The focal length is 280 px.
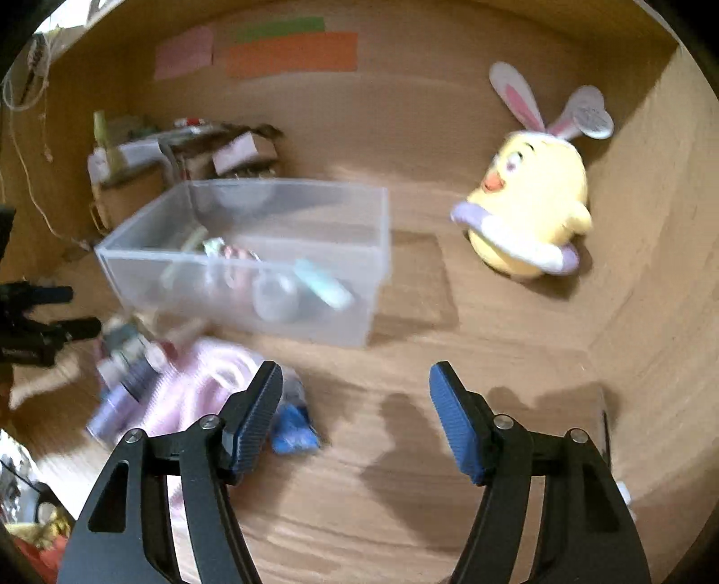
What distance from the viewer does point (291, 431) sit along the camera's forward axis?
151 millimetres

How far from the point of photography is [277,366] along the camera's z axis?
4.31 inches

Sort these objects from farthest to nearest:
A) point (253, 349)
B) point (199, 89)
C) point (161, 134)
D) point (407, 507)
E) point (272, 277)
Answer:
point (199, 89) → point (161, 134) → point (253, 349) → point (272, 277) → point (407, 507)

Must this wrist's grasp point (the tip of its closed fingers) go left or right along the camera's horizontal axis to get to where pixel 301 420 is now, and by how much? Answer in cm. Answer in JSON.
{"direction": "left", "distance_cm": 3.4}

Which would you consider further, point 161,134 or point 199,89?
point 199,89

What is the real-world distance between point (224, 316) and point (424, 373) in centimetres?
16.6

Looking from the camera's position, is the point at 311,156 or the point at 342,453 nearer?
the point at 342,453

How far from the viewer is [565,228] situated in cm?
21.0

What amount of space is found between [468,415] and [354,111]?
15.35 inches

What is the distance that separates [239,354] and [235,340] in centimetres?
5.8

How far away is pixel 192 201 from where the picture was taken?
0.299 metres

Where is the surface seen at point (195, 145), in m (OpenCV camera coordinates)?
(-0.220, -0.211, 0.294)

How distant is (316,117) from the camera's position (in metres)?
0.338

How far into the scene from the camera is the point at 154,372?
5.70 inches

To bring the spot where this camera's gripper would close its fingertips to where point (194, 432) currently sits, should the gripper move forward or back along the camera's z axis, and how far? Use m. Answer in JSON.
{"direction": "back", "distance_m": 0.064}

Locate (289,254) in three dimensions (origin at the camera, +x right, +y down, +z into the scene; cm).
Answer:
(-7.4, -5.0, 30.5)

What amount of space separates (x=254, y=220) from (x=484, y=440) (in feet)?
1.073

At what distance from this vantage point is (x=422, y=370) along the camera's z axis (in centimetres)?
20.2

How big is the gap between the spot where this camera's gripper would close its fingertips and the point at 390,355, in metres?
0.087

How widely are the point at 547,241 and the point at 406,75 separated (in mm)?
274

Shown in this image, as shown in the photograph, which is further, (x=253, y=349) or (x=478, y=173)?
(x=478, y=173)

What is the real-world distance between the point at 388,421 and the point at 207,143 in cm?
40.7

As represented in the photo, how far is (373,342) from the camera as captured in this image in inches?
8.70

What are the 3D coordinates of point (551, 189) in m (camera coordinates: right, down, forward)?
(0.191, -0.106, 0.204)

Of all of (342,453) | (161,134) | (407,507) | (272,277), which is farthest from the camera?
(161,134)

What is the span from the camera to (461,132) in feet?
1.031

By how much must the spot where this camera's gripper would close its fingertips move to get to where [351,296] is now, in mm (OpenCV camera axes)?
(-3, -38, 49)
